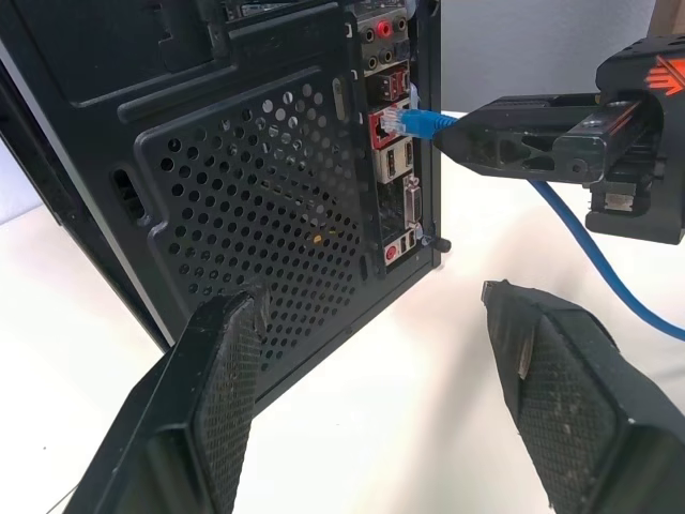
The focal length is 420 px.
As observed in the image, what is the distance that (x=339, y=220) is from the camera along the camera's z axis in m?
0.227

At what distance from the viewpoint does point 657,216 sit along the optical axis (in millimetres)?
134

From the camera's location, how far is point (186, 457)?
0.199ft

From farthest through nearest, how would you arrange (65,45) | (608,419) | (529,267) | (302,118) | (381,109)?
(529,267) > (381,109) > (302,118) > (65,45) > (608,419)

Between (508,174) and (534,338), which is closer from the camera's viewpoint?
(534,338)

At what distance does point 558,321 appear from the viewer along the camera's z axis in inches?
2.90

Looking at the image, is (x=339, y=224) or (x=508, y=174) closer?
(x=508, y=174)

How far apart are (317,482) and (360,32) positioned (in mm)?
211

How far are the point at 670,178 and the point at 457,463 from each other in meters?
0.150

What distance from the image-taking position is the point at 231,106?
0.524ft

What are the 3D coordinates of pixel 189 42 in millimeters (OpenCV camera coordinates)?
(-52, -74, 142)

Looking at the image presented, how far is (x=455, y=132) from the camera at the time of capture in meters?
0.180

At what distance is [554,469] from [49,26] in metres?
0.162

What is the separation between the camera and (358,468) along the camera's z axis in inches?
8.11

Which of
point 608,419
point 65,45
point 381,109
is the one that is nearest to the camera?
point 608,419

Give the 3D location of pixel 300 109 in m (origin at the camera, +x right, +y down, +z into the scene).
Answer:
(-0.018, -0.065, 0.182)

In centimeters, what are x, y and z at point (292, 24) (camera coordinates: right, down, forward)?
(-1.9, -9.3, 16.5)

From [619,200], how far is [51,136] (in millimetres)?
184

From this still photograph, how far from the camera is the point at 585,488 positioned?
0.063m

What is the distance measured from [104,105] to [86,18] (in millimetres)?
24

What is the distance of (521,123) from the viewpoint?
0.507 ft

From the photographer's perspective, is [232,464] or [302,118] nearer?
[232,464]

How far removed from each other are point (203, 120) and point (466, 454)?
0.622ft
